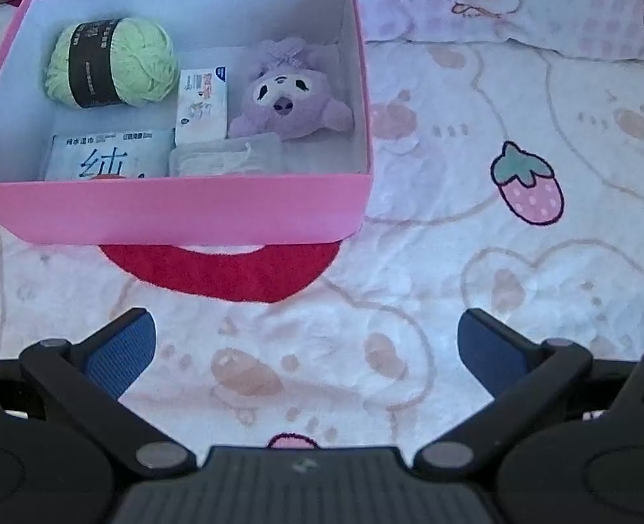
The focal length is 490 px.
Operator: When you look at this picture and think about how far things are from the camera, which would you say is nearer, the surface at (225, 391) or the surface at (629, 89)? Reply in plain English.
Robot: Weighing the surface at (225, 391) against the surface at (629, 89) for camera distance, the nearer is the surface at (225, 391).
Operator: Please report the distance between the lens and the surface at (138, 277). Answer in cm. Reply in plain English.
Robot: The range from the camera to the surface at (138, 277) is 35.9 cm.
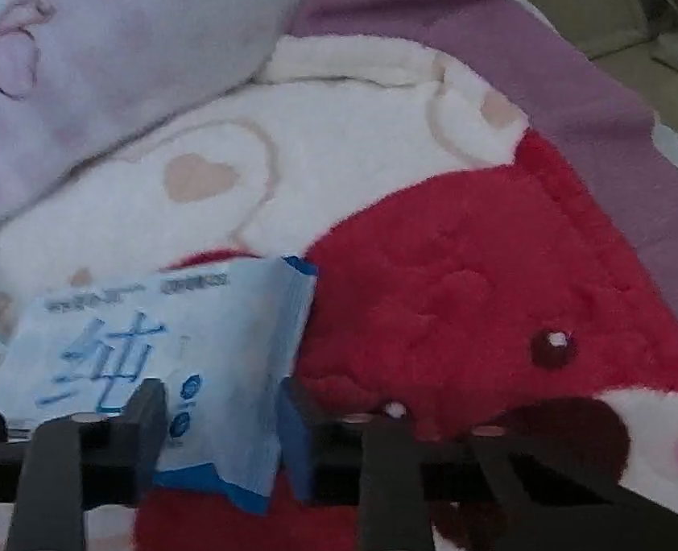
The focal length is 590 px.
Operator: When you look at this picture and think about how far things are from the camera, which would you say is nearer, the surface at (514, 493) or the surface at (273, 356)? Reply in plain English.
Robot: Weighing the surface at (514, 493) against the surface at (273, 356) for camera distance, the nearer is the surface at (514, 493).
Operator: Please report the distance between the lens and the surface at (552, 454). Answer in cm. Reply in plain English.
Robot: The range from the camera to the surface at (552, 454) is 8.7 cm.
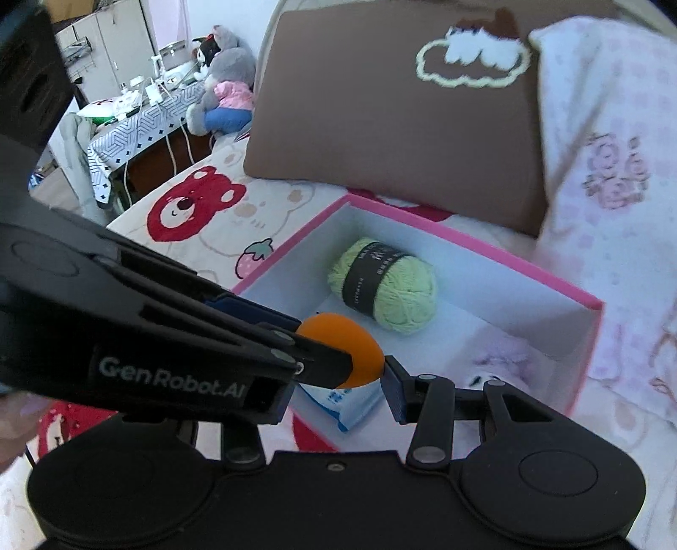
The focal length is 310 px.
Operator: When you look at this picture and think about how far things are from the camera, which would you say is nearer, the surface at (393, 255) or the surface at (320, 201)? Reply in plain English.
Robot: Weighing the surface at (393, 255) against the surface at (320, 201) for camera distance, the nearer is the surface at (393, 255).
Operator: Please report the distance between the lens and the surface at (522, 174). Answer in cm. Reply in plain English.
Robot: The range from the camera to the surface at (522, 174) is 28.7 cm.
